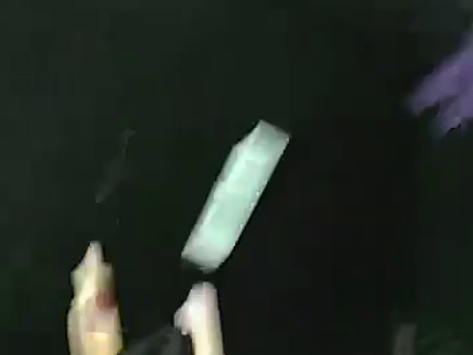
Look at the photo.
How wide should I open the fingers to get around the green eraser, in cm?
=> 2.1
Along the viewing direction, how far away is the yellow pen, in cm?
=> 23.9
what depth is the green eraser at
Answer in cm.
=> 25.9
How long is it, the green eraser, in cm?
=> 7.1
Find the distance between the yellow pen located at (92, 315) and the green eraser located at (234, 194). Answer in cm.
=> 7.7
